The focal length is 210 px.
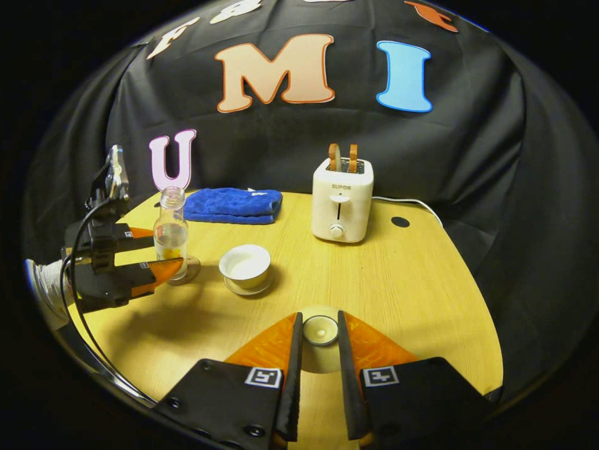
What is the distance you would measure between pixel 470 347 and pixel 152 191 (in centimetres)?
112.1

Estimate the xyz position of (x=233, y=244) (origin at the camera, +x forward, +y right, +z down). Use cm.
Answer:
(45.0, -15.6, 4.9)

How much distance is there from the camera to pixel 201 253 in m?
0.42

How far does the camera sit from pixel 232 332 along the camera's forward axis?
0.25 metres

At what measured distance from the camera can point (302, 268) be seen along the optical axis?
1.224 ft

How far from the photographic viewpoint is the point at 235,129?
23.29 inches

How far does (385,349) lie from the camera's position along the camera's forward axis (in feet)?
0.27

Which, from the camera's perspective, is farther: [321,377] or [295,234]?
[295,234]

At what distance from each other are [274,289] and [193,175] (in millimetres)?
661

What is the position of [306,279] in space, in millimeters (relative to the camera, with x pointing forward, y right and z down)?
(348, 12, 110)

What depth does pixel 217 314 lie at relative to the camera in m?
0.28

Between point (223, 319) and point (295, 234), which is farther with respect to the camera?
point (295, 234)

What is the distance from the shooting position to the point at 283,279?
1.143 feet

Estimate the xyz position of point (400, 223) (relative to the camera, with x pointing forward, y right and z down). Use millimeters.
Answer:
(498, 276, -6)

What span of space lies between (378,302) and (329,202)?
229 mm

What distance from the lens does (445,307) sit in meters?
0.24

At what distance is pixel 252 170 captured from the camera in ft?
2.27

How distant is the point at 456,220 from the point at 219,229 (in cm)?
75.0

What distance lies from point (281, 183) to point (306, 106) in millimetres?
311

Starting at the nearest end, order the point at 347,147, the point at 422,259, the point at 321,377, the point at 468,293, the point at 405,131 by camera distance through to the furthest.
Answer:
the point at 321,377, the point at 468,293, the point at 422,259, the point at 405,131, the point at 347,147

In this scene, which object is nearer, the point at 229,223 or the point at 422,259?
the point at 422,259

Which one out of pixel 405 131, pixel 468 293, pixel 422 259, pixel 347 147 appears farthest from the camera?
pixel 347 147

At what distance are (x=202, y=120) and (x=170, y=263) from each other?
1.940 feet
